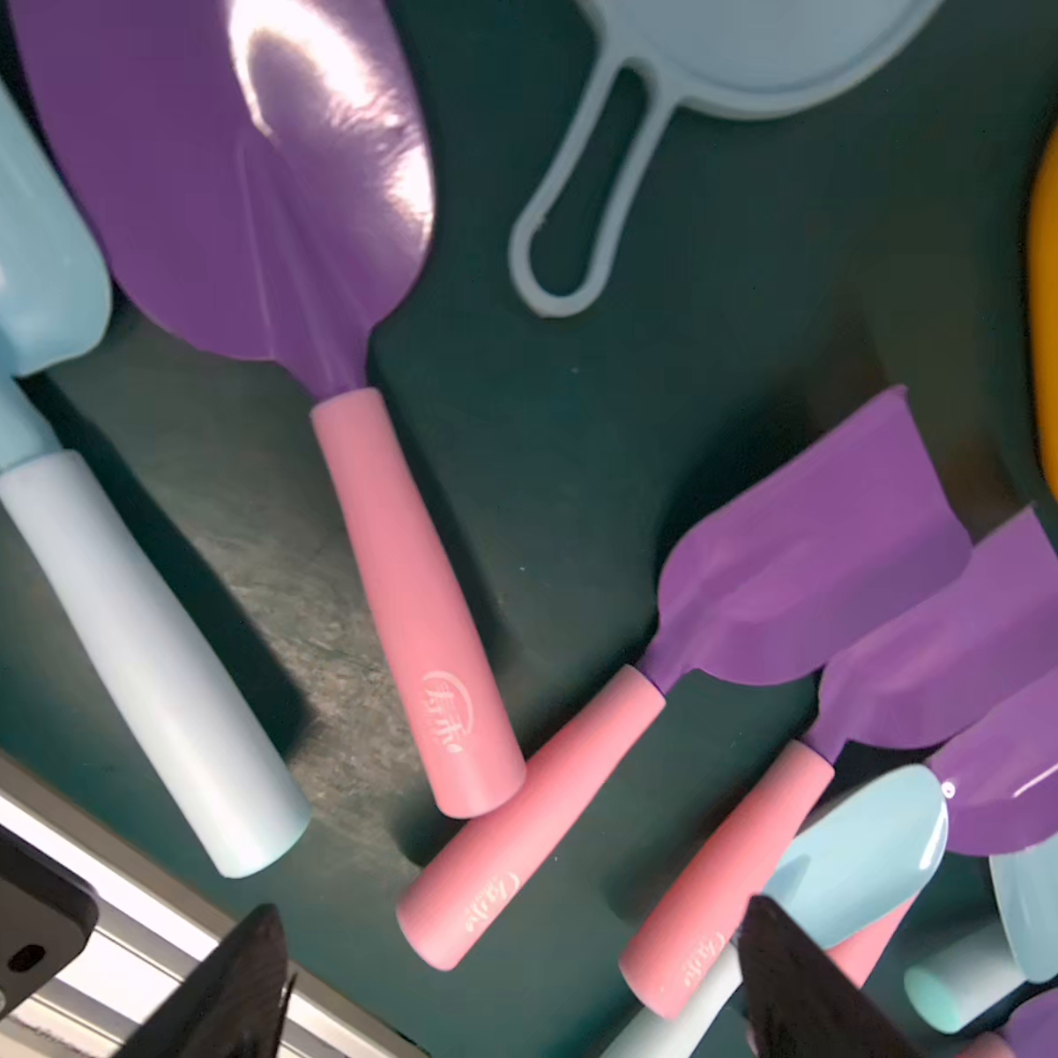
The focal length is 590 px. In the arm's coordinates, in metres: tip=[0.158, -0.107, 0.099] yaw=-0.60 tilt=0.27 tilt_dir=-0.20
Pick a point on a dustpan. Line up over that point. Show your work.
Dustpan: at (592, 182)
Spot straight below the gripper: (461, 709)
Error right in the picture: about 0.042 m
Error up in the picture: about 0.110 m
Picture right, in the arm's axes = (cos(yaw), sin(yaw)) = (cos(-0.60), sin(-0.60)) = (0.825, -0.565)
Picture up, in the arm's axes = (-sin(yaw), cos(yaw)) = (0.565, 0.825)
Move = error right * picture right + error up * picture up = 0.042 * (0.825, -0.565) + 0.110 * (0.565, 0.825) = (0.097, 0.067) m
Goal = tip + move = (0.158, -0.107) + (0.097, 0.067) = (0.255, -0.040) m
Distance to move = sqrt(0.097^2 + 0.067^2) = 0.118 m
Lined up before the move (within 0.02 m)? 0.118 >= 0.02, so no
